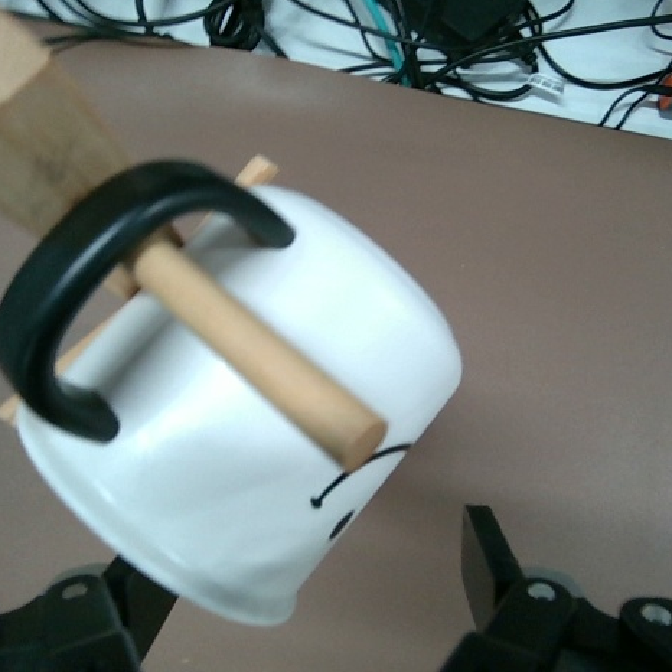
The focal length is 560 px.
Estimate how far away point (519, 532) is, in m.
0.399
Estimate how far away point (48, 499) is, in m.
0.392
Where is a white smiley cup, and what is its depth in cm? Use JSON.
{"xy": [208, 491], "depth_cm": 12.2}
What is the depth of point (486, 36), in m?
0.478
